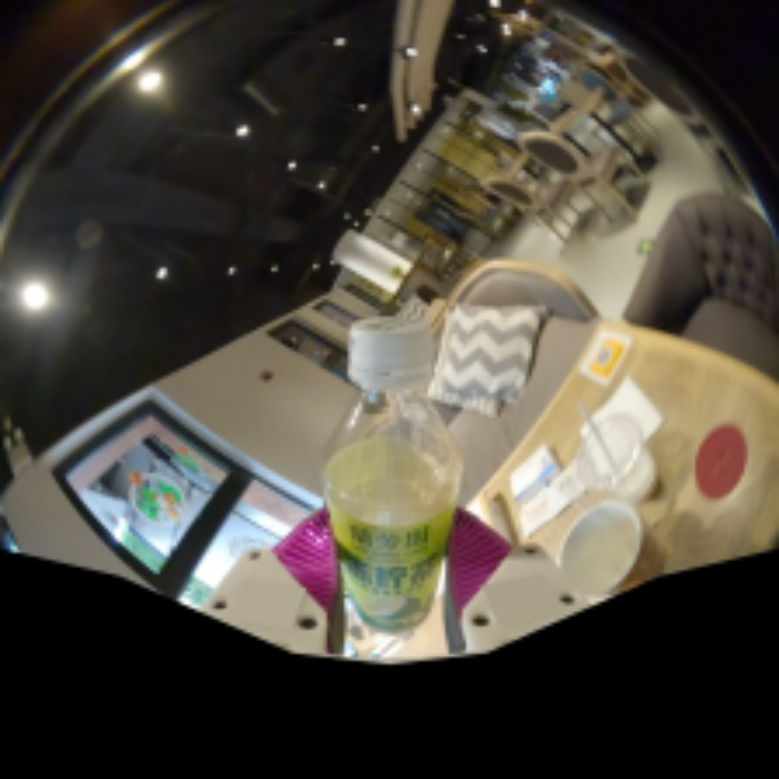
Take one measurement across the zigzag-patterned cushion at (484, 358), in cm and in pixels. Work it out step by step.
Actual size: about 44.4 cm
Edges: (472, 407), (497, 306)
Apparent size = sqrt((497 - 472)^2 + (407 - 306)^2) = 104 px
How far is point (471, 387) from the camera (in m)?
1.22
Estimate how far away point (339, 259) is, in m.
4.87
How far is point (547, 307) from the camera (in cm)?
106.9
